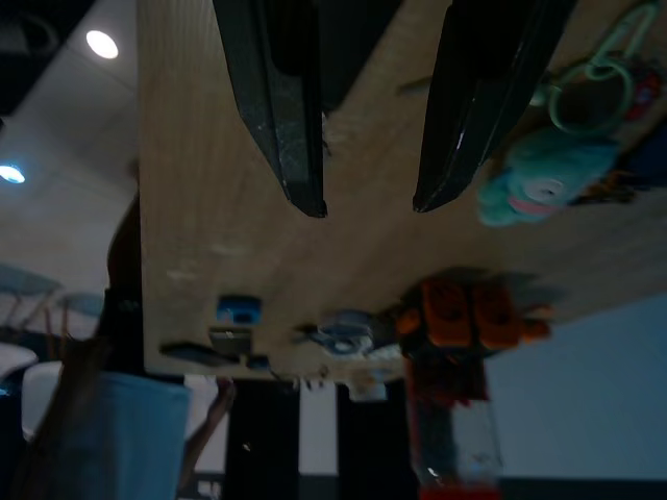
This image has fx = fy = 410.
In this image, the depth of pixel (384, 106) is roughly 26 cm.
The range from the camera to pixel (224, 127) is 28 cm.
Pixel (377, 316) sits 65 cm from the camera.
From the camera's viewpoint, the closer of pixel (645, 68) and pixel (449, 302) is pixel (645, 68).
